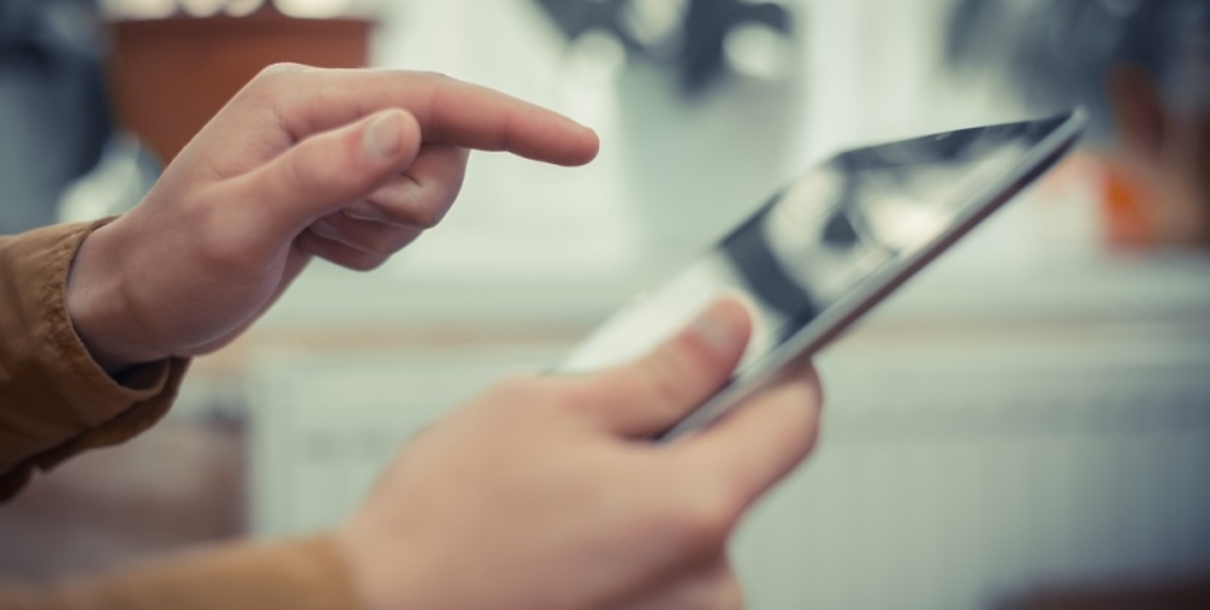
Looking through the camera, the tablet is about 0.56 metres away.
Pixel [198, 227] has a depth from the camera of 0.54 metres.
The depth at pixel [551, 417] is 0.49 metres.
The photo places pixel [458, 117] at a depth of 0.56 metres.
